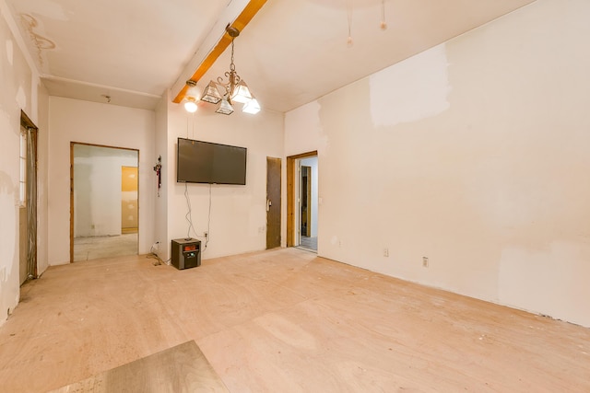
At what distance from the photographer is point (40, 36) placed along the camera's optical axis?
2.70 meters

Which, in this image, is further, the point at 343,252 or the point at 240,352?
the point at 343,252

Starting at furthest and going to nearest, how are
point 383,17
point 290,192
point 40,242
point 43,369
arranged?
point 290,192 → point 40,242 → point 383,17 → point 43,369

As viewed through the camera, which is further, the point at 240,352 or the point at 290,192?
the point at 290,192

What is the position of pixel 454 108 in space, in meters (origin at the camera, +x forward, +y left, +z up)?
(2.90, -1.87, 1.04)

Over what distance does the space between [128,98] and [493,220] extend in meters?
5.65

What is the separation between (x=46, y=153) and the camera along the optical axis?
3.95m

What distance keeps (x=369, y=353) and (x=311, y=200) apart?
539 centimetres

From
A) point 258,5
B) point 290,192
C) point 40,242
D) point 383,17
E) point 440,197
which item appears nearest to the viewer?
point 258,5

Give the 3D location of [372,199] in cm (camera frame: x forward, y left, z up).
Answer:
(371, -117, -4)

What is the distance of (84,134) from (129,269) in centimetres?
252

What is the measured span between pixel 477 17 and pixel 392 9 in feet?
3.14

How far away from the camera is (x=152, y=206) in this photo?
4.82 meters

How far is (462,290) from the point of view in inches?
111

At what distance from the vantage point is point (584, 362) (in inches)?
67.5

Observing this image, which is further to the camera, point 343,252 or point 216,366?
point 343,252

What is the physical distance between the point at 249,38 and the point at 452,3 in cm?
206

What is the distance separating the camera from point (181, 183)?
4.19 m

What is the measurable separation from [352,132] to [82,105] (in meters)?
4.68

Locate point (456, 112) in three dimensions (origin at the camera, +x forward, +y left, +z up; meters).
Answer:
(2.89, -1.88, 0.98)

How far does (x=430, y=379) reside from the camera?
1548 mm

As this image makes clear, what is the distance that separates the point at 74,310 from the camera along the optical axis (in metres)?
2.44

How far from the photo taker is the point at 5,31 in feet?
7.28
